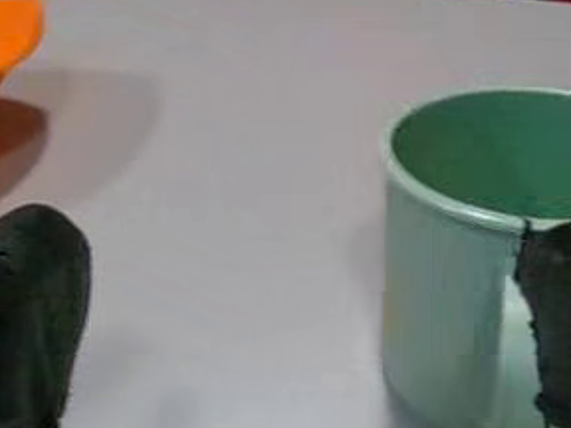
Which is closer: the point at x=207, y=377, the point at x=566, y=288?
point at x=566, y=288
Guess how far the point at x=254, y=276 is from the lens. (in inches) Roughly is fine. Just the number.
12
Say the depth of the point at x=179, y=111. (in inches) Roughly is fine. Just the number.
18
What's the depth to the point at x=522, y=201 (inches)? Roughly is fine. Just the number.
11
Give me the depth of the point at x=24, y=127. (in inches) Roughly is fine. Just the number.
17
Give the depth of the point at x=173, y=347 relative to the camera. (in inches) Roughly is fine. Just the number.
11
